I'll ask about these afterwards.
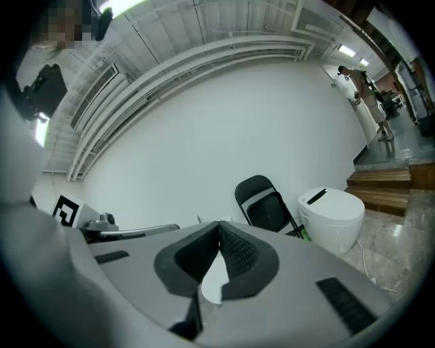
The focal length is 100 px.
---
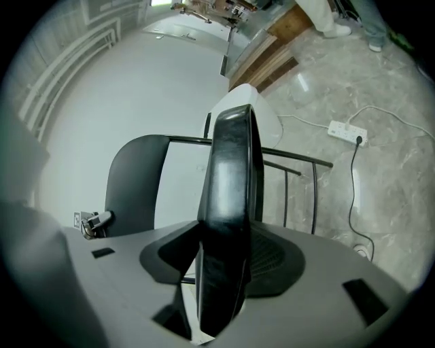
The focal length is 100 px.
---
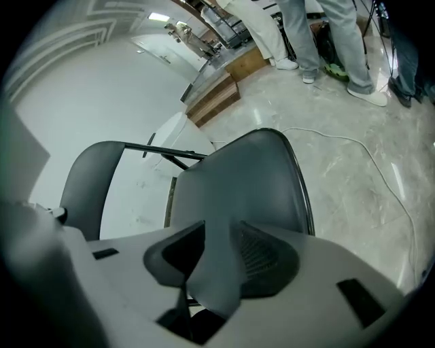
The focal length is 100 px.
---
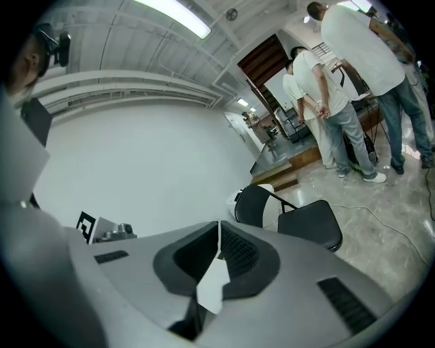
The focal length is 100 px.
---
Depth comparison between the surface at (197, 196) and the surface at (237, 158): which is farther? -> The surface at (237, 158), by depth.
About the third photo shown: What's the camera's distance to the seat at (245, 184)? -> Close to 18.6 cm.
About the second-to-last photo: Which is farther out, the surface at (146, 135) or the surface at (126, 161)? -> Probably the surface at (146, 135).
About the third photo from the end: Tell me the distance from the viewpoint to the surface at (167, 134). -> I'd say 96.0 cm.
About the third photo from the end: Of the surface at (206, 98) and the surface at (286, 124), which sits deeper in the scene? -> The farther one is the surface at (206, 98).
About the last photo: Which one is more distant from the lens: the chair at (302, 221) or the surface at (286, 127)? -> I think the surface at (286, 127).
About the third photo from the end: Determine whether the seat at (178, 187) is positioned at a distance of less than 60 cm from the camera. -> nope
